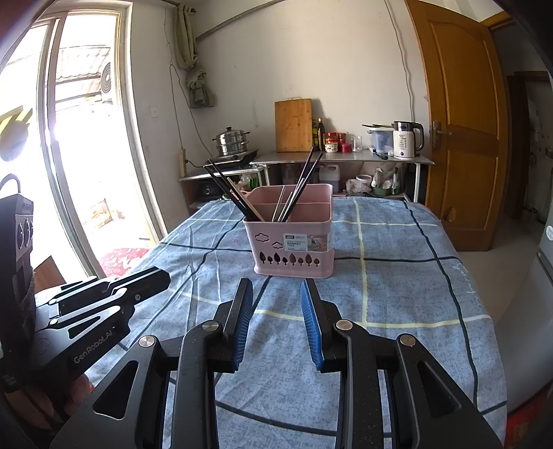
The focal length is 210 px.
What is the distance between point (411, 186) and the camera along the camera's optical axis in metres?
1.31

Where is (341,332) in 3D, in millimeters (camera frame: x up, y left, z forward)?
(-41, -27, 77)

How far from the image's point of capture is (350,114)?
4.614 ft

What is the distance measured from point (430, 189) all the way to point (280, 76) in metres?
1.44

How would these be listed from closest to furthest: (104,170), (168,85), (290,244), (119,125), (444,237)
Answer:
(290,244) → (444,237) → (119,125) → (168,85) → (104,170)

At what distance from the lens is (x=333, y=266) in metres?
0.38

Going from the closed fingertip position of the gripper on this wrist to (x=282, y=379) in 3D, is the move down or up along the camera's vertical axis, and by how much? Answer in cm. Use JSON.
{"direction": "down", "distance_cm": 13.9}

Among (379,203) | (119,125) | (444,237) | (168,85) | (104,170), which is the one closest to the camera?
(444,237)

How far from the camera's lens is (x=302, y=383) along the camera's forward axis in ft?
0.66

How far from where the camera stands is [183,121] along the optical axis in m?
1.49

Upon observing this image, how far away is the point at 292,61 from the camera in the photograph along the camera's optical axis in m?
1.31

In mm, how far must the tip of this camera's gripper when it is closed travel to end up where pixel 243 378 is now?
173

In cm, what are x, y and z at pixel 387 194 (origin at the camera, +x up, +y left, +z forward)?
(28.7, -85.1, 144.2)

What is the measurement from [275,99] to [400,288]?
67.72 inches

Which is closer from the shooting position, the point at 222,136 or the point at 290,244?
the point at 290,244

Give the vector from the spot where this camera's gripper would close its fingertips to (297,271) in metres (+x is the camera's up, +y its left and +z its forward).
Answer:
(-0.035, -0.039, 0.245)

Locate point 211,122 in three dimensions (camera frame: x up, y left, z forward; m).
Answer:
(1.028, 0.604, 1.751)

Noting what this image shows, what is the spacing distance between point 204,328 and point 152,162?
1603mm

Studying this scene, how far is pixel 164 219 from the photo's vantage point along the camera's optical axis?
149.5cm

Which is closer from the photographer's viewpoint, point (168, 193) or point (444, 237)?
point (444, 237)

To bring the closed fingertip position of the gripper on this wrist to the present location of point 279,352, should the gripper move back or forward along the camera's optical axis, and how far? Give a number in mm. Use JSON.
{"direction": "forward", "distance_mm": 116}

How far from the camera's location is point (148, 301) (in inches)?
13.78

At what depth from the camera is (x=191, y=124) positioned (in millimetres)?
1591

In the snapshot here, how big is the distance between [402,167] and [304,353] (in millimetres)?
1640

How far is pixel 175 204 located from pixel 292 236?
59.37 inches

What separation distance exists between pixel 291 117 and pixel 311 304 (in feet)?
5.61

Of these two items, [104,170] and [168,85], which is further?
[104,170]
